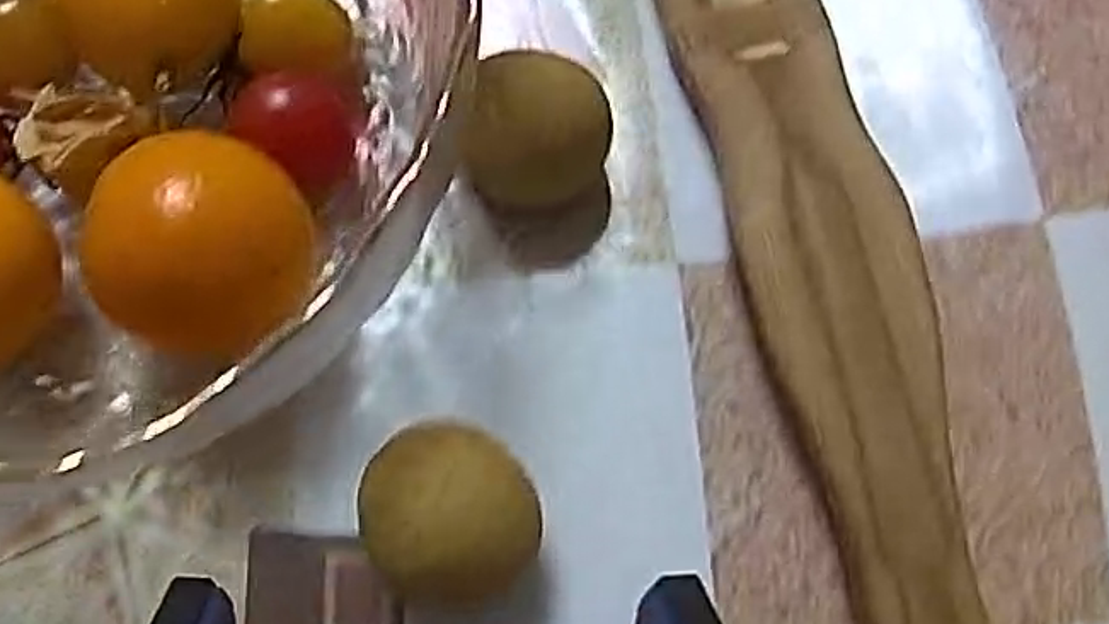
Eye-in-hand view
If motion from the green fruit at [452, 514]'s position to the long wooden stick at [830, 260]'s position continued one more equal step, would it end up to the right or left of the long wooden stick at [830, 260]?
Right

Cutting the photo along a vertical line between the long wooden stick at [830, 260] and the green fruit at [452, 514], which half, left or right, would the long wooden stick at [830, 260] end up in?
Right

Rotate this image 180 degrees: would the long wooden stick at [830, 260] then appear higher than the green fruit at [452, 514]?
No

